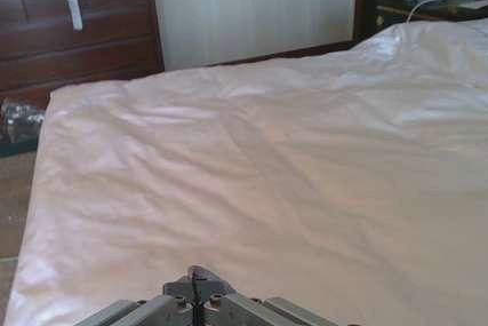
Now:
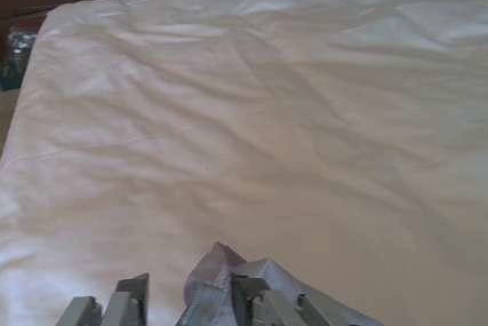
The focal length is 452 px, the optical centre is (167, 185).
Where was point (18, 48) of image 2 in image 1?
[11, 119]
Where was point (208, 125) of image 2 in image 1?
[209, 198]
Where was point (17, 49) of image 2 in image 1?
[10, 120]
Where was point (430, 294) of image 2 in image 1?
out of view
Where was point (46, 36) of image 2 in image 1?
[55, 116]
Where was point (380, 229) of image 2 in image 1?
[355, 283]
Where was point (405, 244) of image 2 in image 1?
[375, 294]
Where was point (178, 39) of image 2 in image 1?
[174, 120]
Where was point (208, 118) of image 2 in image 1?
[208, 192]
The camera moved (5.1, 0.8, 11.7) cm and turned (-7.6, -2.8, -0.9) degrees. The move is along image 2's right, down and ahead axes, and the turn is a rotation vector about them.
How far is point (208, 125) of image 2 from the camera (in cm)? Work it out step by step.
In image 1: (209, 198)
Lens distortion: small
With the camera's turn undone = (209, 198) rotated by (7.6, 2.8, 0.9) degrees = (232, 139)
Disparity in x = 232 - 208 = 24 px
Pixels from centre = 232 - 167 = 65 px
Depth = (focal length × move right - pixels from centre × move ahead) / disparity = (452 × 5.1 - 65 × 11.7) / 24 = (2305.2 - 760.5) / 24 = 1544.7 / 24 = 64.4 cm
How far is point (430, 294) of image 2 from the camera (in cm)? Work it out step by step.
In image 1: out of view, so can't triangulate
Depth ≈ 38.0 cm
